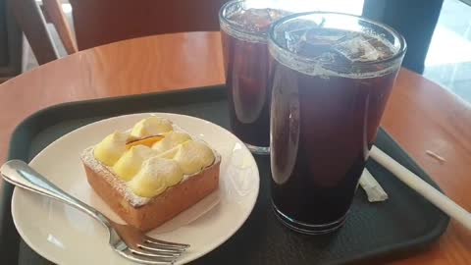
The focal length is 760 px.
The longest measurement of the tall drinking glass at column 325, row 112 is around 145 millimeters.
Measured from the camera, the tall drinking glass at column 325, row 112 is 482 millimeters away.
